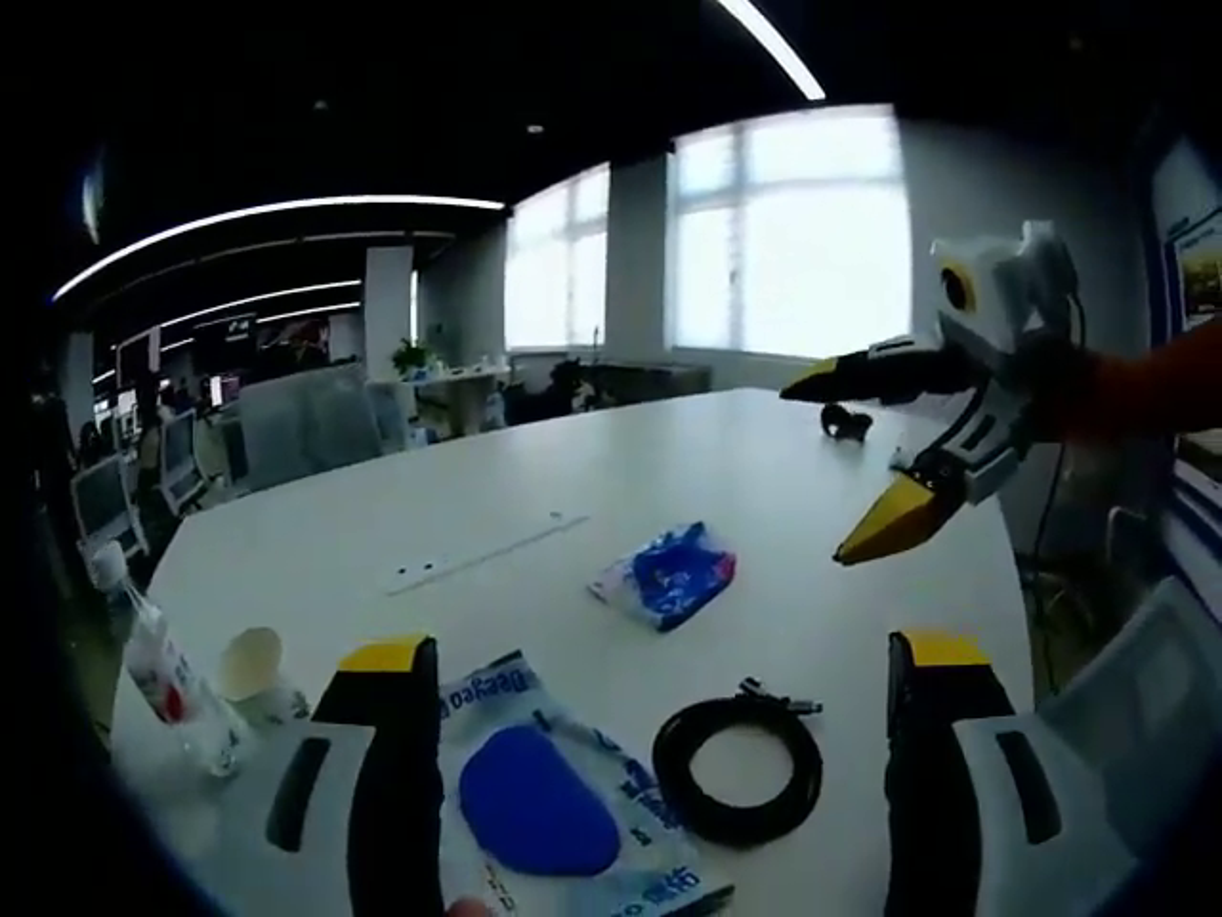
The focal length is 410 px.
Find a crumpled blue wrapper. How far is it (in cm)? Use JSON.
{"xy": [667, 574], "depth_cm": 39.4}
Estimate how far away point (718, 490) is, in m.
0.658
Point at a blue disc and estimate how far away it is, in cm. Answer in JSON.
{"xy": [554, 803], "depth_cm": 16.3}
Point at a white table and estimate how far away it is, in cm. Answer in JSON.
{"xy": [573, 478], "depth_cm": 69.6}
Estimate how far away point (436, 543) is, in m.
0.458
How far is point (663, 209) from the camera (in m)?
2.563
